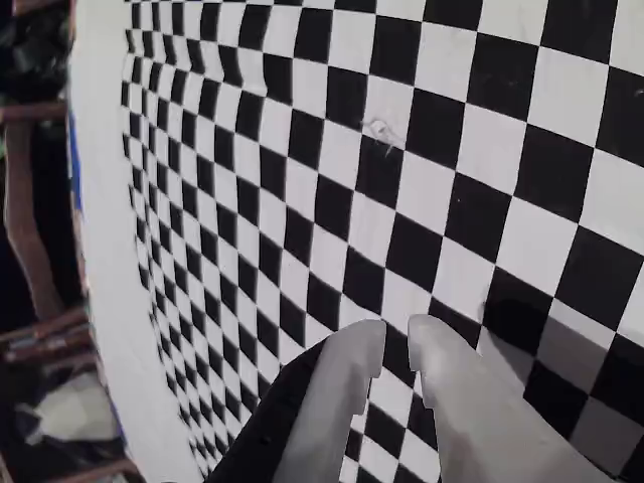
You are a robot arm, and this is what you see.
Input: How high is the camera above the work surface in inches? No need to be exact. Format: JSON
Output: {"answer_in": 5}
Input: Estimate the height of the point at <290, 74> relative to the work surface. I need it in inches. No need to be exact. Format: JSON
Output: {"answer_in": 0}
